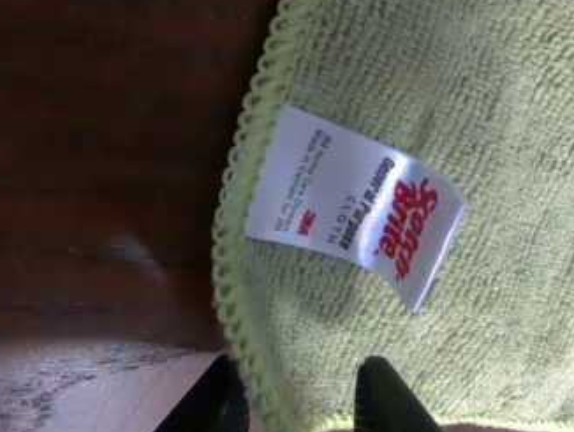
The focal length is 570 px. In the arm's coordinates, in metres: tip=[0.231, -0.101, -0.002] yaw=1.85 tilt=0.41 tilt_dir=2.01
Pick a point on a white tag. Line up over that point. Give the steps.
White tag: at (351, 201)
Going straight down, the gripper lands at: (276, 358)
Error right in the picture ≈ 0.015 m
Error up in the picture ≈ 0.027 m
Picture right, in the arm's axes = (cos(yaw), sin(yaw)) = (cos(1.85), sin(1.85)) = (-0.276, 0.961)
Picture up, in the arm's axes = (-sin(yaw), cos(yaw)) = (-0.961, -0.276)
Move = error right × picture right + error up × picture up = 0.015 × (-0.276, 0.961) + 0.027 × (-0.961, -0.276) = (-0.030, 0.007) m
New position = tip + move = (0.231, -0.101) + (-0.030, 0.007) = (0.201, -0.094) m
Length of the move = √((-0.030)² + 0.007²) = 0.031 m
Already lined up (within 0.02 m)? 0.031 ≥ 0.02, so no
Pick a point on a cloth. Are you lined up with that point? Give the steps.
Cloth: at (569, 25)
Going straight down, the gripper lands at: (276, 358)
Error right in the picture ≈ 0.058 m
Error up in the picture ≈ 0.055 m
Picture right, in the arm's axes = (cos(yaw), sin(yaw)) = (cos(1.85), sin(1.85)) = (-0.276, 0.961)
Picture up, in the arm's axes = (-sin(yaw), cos(yaw)) = (-0.961, -0.276)
Move = error right × picture right + error up × picture up = 0.058 × (-0.276, 0.961) + 0.055 × (-0.961, -0.276) = (-0.069, 0.041) m
New position = tip + move = (0.231, -0.101) + (-0.069, 0.041) = (0.162, -0.060) m
Length of the move = √((-0.069)² + 0.041²) = 0.080 m
Lined up (within 0.02 m)? 0.080 ≥ 0.02, so no
